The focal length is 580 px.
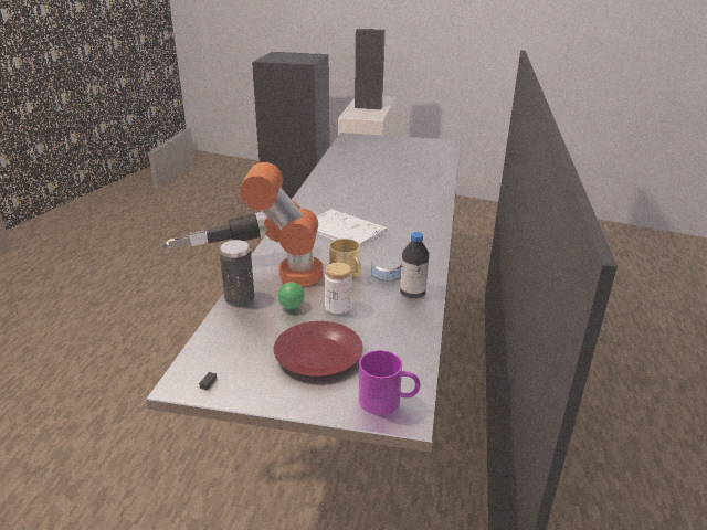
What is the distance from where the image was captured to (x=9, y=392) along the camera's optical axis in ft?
7.669

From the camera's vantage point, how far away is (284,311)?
140.9cm

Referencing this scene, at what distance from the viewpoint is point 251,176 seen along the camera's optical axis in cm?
137.9

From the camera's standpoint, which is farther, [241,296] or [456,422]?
[456,422]

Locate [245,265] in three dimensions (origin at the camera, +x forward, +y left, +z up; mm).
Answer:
(1383, 259, -1)

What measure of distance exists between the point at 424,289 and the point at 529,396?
361 mm

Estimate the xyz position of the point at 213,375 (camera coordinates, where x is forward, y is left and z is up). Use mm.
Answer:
(1179, 286, -227)

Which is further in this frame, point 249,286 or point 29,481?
point 29,481

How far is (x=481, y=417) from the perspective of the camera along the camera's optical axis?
7.361ft

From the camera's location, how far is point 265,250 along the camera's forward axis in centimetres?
168.8

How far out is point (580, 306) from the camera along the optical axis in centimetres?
91.5

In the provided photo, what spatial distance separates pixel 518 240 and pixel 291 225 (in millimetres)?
773

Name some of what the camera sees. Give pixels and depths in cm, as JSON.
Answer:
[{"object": "jar", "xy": [338, 288], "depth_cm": 135.9}, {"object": "plate", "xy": [318, 348], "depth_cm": 127.8}, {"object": "can", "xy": [386, 267], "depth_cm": 153.4}, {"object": "book", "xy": [347, 228], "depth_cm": 179.7}]

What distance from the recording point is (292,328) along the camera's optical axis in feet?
4.318

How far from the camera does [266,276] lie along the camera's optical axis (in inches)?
61.23

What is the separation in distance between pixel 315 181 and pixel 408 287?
853 mm

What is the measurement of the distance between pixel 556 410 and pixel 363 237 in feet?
2.829
